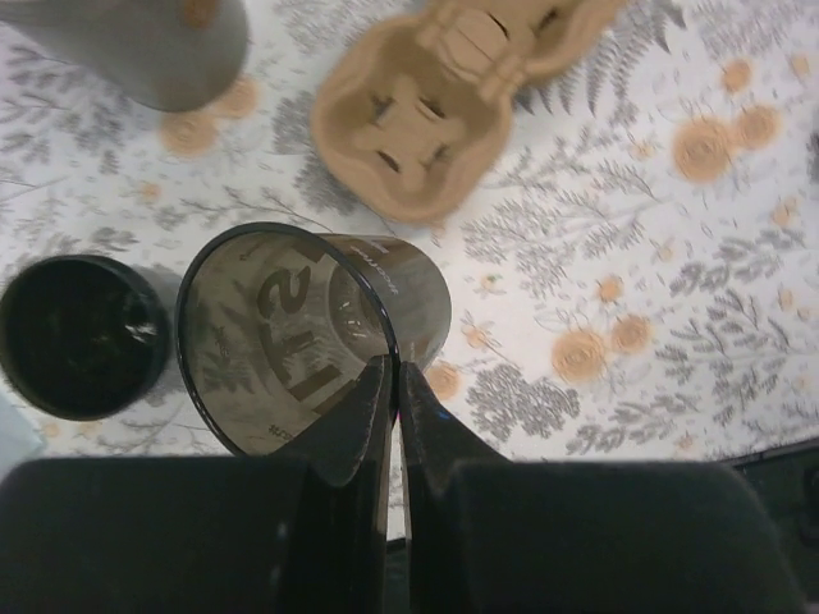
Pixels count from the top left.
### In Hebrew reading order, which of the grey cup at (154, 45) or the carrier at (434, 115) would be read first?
the carrier

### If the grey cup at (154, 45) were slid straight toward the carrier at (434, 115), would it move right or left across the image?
right

